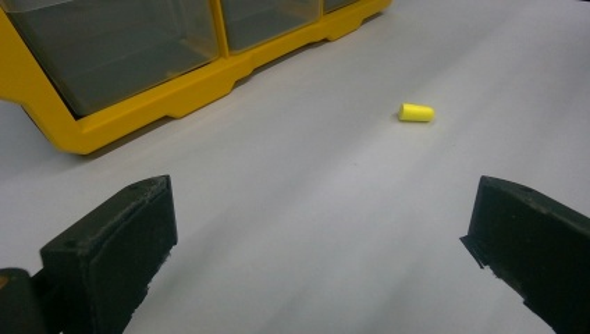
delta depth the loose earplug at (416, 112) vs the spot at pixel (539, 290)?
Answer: 6.4 inches
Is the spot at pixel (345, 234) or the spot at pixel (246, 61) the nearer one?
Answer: the spot at pixel (345, 234)
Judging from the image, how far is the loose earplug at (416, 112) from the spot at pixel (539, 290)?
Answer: 7.0 inches
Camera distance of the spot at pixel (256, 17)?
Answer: 9.9 inches
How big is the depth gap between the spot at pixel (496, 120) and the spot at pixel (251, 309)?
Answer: 3.6 inches
